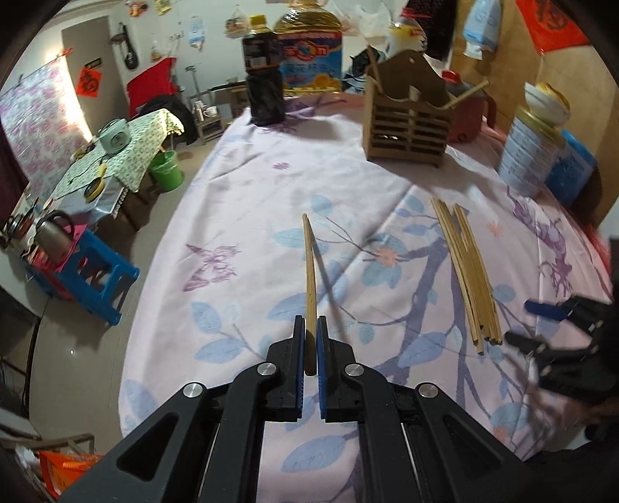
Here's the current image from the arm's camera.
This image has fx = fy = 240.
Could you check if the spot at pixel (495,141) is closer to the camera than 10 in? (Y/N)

N

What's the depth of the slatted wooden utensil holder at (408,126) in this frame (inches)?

12.1 in

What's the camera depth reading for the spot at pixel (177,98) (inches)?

65.3 in

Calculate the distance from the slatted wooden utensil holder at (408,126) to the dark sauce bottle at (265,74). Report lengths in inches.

11.9 in

